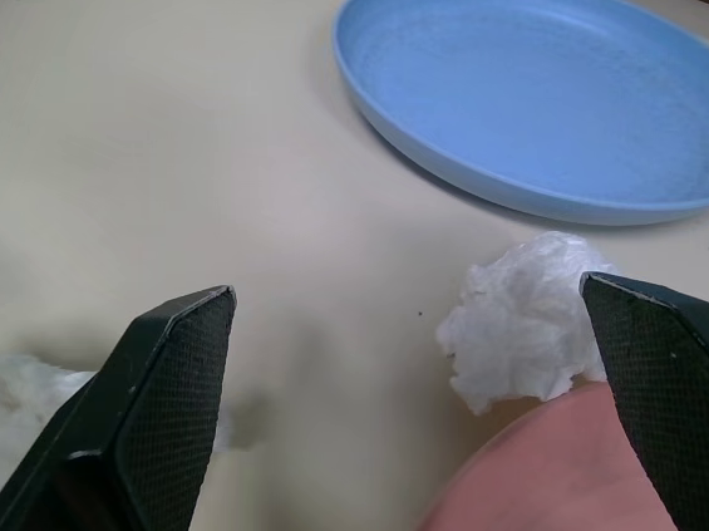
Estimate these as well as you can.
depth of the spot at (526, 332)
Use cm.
12.7 centimetres.
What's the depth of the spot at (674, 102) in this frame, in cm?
24.8 centimetres.
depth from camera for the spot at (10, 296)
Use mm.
146 millimetres.
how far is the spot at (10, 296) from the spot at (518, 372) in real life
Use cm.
14.7 centimetres.
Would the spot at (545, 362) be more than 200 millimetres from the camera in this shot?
No.
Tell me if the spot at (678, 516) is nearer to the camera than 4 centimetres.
No.
